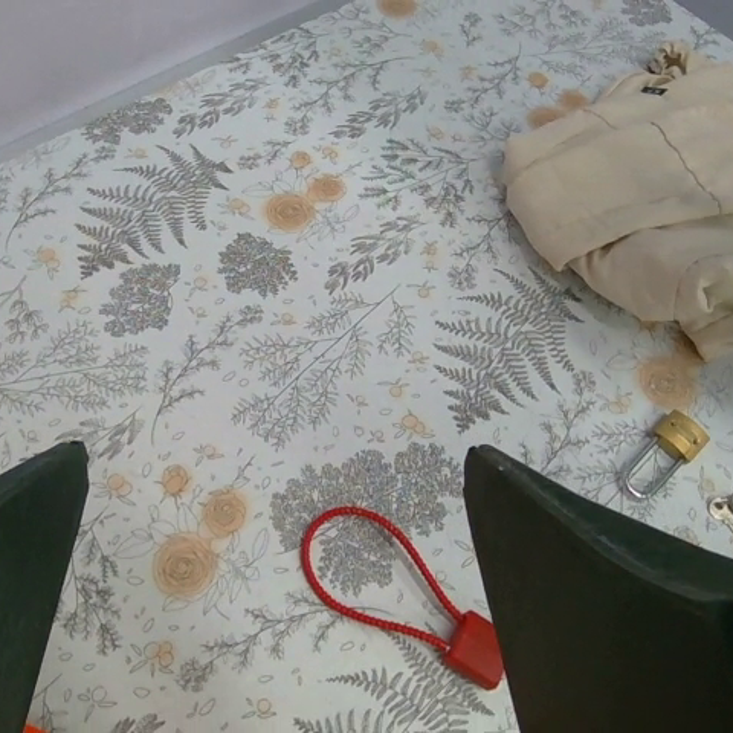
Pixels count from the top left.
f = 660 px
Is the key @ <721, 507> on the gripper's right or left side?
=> Right
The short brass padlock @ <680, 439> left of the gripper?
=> Nope
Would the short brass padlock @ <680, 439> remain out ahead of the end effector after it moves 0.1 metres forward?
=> Yep
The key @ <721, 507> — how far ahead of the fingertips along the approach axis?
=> 13.0 centimetres
